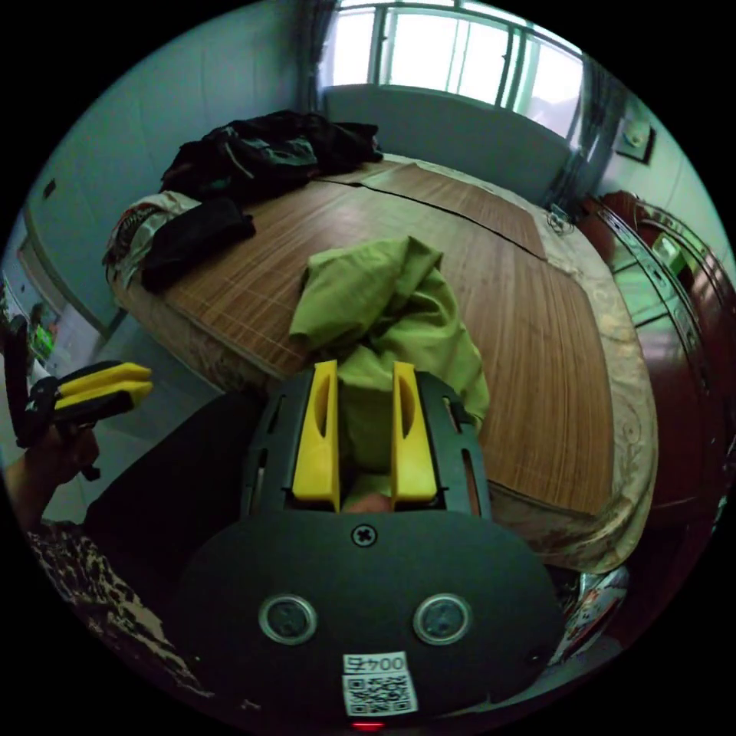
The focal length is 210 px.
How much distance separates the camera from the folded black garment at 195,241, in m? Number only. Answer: 0.350
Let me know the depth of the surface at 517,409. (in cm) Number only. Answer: 27.8
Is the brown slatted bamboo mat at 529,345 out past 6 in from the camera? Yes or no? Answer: yes
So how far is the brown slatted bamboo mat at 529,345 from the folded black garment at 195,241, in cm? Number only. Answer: 76.3
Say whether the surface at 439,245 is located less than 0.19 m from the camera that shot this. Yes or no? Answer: no
